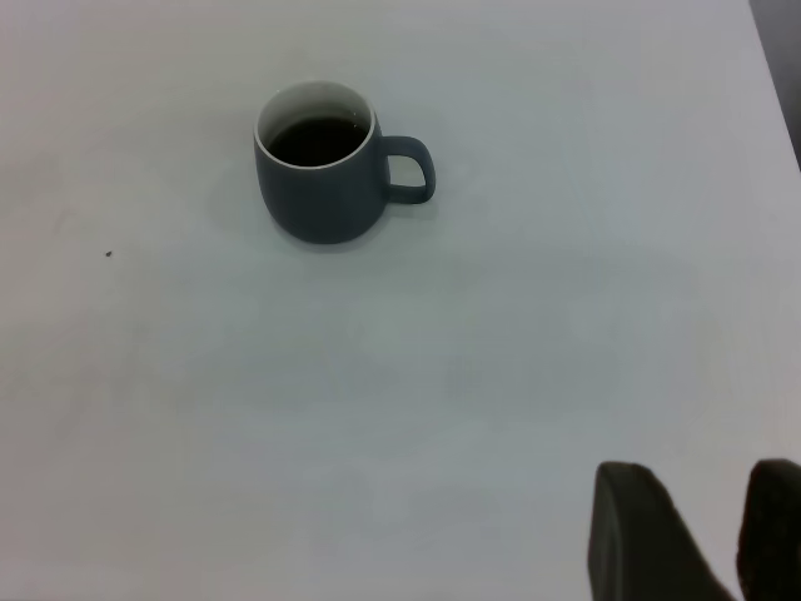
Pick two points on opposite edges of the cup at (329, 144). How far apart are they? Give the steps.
Real size ≈ 11.6 cm
Edge pixels: (298, 84), (372, 226)
Size in the image = √((372 − 298)² + (226 − 84)²) = 160 px
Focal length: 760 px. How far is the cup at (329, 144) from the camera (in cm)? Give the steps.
Distance = focal length × real size ÷ size in the image = 760 × 11.6 ÷ 160 = 55.1 cm
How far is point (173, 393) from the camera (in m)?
0.524
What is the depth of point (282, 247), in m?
0.587
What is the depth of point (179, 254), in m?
0.583
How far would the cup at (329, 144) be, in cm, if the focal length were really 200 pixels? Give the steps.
Distance = focal length × real size ÷ size in the image = 200 × 11.6 ÷ 160 = 14.5 cm
